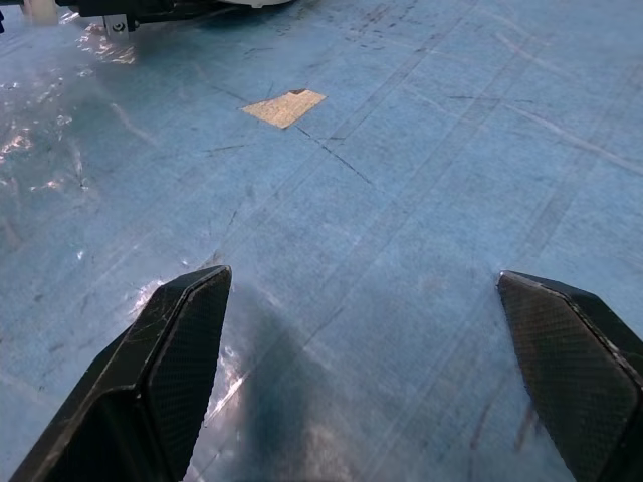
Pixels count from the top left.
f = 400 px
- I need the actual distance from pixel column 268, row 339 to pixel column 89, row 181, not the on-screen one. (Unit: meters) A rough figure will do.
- 0.12 meters
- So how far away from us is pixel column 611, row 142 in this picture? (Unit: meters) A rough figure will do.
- 0.13 meters
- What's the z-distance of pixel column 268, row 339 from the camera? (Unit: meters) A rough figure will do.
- 0.11 meters
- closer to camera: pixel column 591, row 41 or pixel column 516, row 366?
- Pixel column 516, row 366
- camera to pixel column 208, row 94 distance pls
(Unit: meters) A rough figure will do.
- 0.19 meters
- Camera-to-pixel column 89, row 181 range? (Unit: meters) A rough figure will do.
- 0.17 meters
